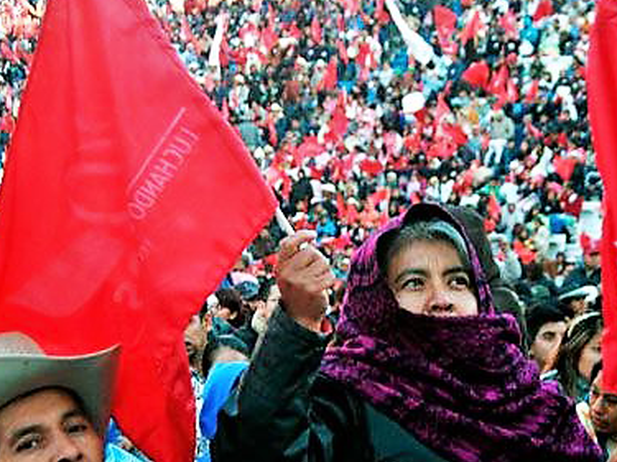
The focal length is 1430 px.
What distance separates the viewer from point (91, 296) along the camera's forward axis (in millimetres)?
2397

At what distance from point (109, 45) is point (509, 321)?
872mm

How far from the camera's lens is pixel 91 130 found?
8.27ft

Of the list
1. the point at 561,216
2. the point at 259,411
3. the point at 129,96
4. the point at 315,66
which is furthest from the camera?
the point at 315,66

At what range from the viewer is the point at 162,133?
254cm

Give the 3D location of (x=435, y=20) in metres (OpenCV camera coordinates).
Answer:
(1.57, -2.60, 17.70)

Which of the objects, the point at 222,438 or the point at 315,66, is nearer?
the point at 222,438

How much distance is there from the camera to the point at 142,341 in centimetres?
242

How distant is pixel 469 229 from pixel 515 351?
1408mm

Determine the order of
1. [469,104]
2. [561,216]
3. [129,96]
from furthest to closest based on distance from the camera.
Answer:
[469,104], [561,216], [129,96]

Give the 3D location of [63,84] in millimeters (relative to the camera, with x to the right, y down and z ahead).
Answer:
(-437, -261, 2556)

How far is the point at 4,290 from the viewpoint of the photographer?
2445 mm

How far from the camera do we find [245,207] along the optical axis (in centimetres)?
250

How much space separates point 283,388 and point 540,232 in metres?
9.83

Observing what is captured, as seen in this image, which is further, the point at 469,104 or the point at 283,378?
the point at 469,104

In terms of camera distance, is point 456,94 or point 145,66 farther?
point 456,94

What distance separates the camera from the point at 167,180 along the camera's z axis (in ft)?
8.22

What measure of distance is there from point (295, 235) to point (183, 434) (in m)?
0.44

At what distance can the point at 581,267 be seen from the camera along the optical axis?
9.44m

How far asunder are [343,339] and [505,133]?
38.8 ft

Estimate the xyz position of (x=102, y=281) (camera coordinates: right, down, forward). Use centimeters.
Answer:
(-34, 9, 240)

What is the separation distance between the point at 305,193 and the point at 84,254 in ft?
37.6

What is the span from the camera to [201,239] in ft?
8.13
